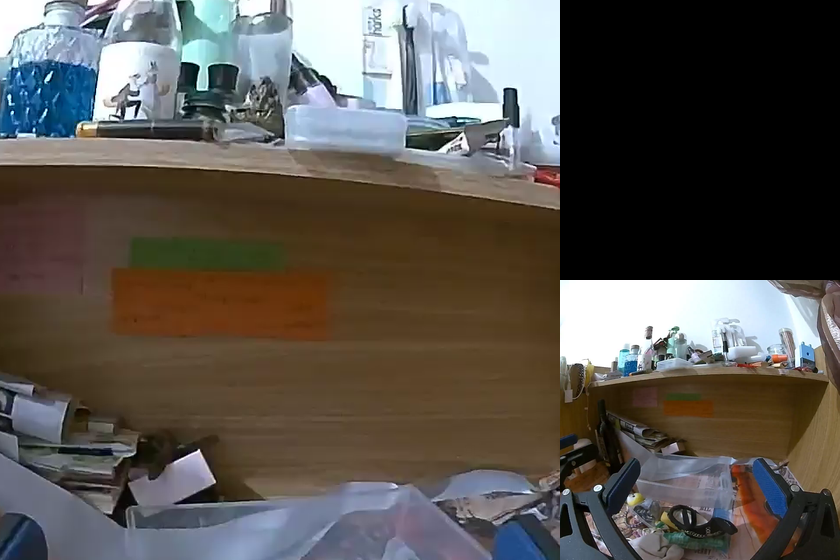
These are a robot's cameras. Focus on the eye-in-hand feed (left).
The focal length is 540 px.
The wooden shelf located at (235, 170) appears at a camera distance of 28 centimetres.
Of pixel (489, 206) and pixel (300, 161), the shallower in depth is pixel (300, 161).
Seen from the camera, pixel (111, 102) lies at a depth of 30 centimetres.
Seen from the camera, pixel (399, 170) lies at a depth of 29 centimetres.
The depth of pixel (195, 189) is 46 centimetres.
